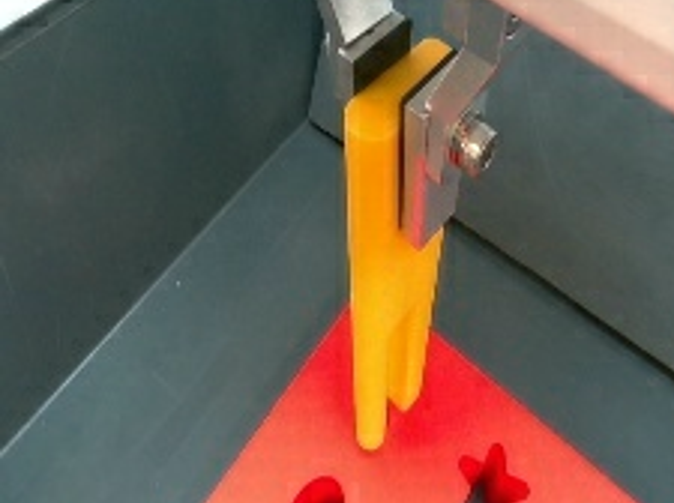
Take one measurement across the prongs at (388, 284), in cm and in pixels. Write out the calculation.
True span ≈ 15.3 cm
Edge pixels: (381, 445), (399, 62)
Span in pixels = √((399 − 381)² + (445 − 62)²) = 383 px
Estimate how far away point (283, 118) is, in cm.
42.2
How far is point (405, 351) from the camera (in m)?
0.21
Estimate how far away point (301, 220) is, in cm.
39.2
